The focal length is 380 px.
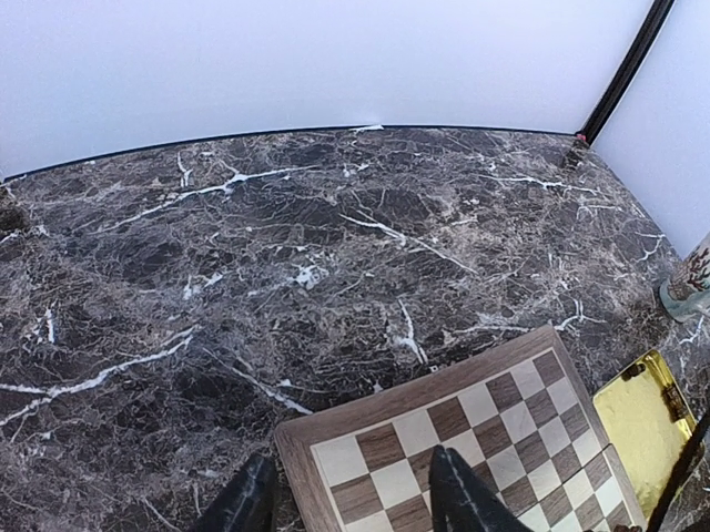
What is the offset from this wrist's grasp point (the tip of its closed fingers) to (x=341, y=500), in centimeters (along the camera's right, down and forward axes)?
(-0.6, 10.7, 13.8)

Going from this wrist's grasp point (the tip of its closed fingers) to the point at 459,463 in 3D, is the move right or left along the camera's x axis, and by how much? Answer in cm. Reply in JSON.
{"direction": "right", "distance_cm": 2.5}

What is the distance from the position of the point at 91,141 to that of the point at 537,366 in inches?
23.93

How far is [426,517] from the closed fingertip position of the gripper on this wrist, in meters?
0.20

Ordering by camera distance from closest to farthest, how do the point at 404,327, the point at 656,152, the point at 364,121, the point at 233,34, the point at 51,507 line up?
the point at 51,507 < the point at 404,327 < the point at 233,34 < the point at 364,121 < the point at 656,152

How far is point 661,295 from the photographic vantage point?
1.498ft

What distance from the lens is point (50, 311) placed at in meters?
0.30

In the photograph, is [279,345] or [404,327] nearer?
[279,345]

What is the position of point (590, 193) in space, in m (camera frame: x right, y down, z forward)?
(0.444, -0.135, 0.582)

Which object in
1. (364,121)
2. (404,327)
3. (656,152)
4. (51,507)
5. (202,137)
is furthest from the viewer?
(656,152)

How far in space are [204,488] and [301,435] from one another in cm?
9.1

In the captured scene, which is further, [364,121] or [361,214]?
[364,121]

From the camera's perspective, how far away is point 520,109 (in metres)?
0.65

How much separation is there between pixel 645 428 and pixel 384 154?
497 mm

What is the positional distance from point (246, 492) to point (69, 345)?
1.044 ft

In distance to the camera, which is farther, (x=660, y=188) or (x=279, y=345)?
(x=660, y=188)

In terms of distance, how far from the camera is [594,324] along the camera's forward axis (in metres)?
0.40

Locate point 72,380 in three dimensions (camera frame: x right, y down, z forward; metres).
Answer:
(-0.241, 0.100, 0.267)

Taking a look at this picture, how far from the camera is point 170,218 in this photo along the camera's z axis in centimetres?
38.8

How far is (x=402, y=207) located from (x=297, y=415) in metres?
0.28

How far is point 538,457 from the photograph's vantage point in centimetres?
26.9

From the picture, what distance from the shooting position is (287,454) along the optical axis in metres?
0.24

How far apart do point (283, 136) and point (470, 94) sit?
33.6cm

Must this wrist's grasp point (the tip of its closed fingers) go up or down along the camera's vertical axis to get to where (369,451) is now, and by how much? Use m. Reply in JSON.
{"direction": "down", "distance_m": 0.079}

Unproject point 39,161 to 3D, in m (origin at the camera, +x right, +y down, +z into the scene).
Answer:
(-0.440, -0.153, 0.408)

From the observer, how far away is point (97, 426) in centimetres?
25.0

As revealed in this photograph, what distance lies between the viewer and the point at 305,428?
255 mm
